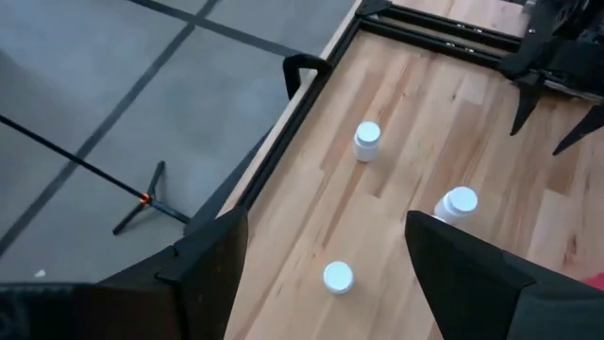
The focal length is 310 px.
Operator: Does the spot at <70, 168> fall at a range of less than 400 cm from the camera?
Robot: yes
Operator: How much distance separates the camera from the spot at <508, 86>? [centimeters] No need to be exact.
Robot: 56 cm
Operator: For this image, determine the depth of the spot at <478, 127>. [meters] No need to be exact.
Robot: 0.53 m
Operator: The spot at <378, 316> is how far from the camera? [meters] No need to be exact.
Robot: 0.43 m
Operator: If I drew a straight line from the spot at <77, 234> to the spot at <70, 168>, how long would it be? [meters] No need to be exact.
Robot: 0.38 m
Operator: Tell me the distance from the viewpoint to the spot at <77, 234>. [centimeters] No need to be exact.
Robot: 144 cm
